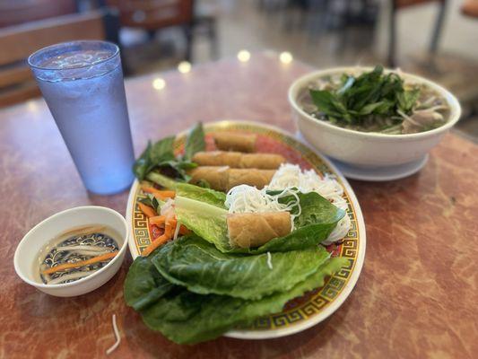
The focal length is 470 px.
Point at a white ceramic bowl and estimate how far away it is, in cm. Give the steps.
Pixel: (368, 141)
Opposite edges: (294, 119), (441, 137)
Size in the image = √((441 - 294)² + (137 - 119)²) = 148 px
Real size ≈ 17.3 cm
Depth = focal length · real size / size in the image = 470 · 17.3 / 148 = 54.9 cm
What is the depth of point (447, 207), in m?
0.548
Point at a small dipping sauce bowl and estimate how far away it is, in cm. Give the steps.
Pixel: (62, 226)
Opposite edges: (15, 270), (126, 225)
Size in the image = √((126 - 15)² + (270 - 225)²) = 120 px
Real size ≈ 12.1 cm
Depth = focal length · real size / size in the image = 470 · 12.1 / 120 = 47.4 cm
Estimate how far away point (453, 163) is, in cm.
61.6
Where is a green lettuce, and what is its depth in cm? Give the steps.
Pixel: (234, 268)
Opposite edges: (153, 263), (315, 270)
Size in the image = √((315 - 153)² + (270 - 263)²) = 162 px
Real size ≈ 14.6 cm
Depth = focal length · real size / size in the image = 470 · 14.6 / 162 = 42.4 cm
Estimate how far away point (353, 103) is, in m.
0.583
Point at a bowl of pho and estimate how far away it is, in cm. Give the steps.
Pixel: (372, 118)
Opposite edges: (291, 107), (451, 126)
Size in the image = √((451 - 291)² + (126 - 107)²) = 161 px
Real size ≈ 19.8 cm
Depth = focal length · real size / size in the image = 470 · 19.8 / 161 = 57.8 cm
